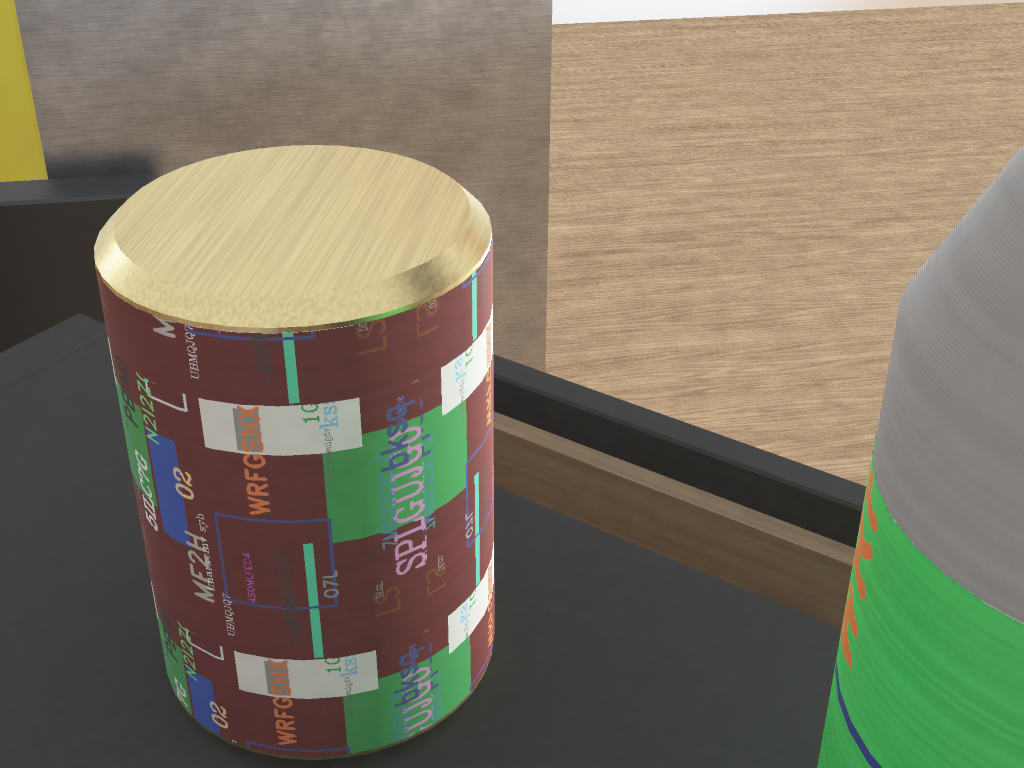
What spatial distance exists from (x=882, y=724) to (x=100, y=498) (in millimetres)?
248

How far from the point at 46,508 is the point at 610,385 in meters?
2.415

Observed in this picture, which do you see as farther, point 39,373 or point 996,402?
point 39,373

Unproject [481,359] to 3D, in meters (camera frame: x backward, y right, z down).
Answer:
(-0.258, -0.006, -0.005)

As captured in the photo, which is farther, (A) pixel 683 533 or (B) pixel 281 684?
(A) pixel 683 533

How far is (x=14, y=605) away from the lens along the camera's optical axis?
0.326 m

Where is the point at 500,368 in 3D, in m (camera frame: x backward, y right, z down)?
(-0.454, -0.004, -0.005)

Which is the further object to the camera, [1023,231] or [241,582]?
[241,582]

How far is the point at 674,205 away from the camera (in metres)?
3.493

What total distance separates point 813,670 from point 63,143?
1.599 meters

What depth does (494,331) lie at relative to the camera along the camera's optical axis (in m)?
1.974

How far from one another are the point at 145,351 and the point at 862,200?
3459 millimetres

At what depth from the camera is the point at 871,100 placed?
4149 millimetres

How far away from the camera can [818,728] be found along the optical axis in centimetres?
29.3

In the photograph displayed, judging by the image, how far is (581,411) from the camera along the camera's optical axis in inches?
17.14

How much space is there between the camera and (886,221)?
134.46 inches

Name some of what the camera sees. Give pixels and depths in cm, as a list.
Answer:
- can (310,439): 23.8 cm

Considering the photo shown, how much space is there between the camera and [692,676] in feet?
1.004
